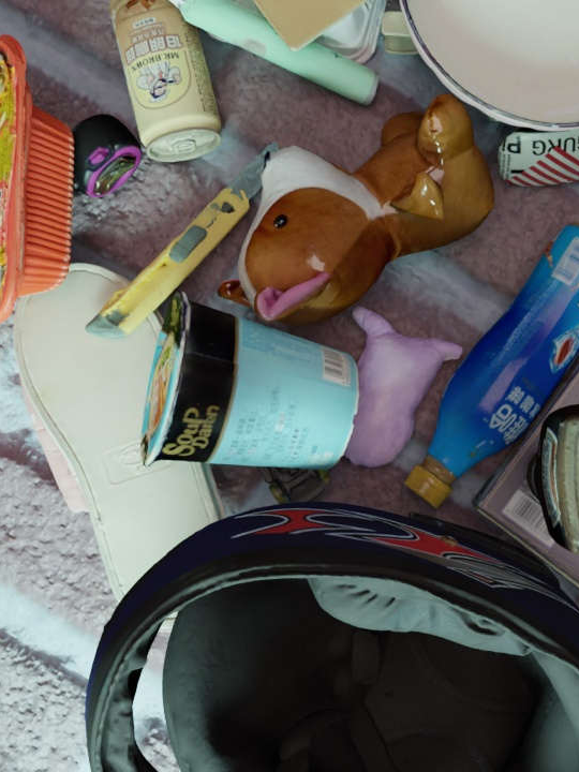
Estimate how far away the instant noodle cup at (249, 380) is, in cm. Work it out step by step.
Endpoints: (150, 380), (358, 380)
True size ≈ 13.3 cm
Size in the image = 358 - 150 = 208 px
Focal length ≈ 980 px
Distance = focal length · true size / size in the image = 980 · 13.3 / 208 = 62.7 cm
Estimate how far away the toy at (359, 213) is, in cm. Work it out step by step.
Endpoints: (217, 288), (493, 195)
True size ≈ 19.5 cm
Size in the image = √((493 - 217)² + (288 - 195)²) = 291 px
Distance = focal length · true size / size in the image = 980 · 19.5 / 291 = 65.7 cm
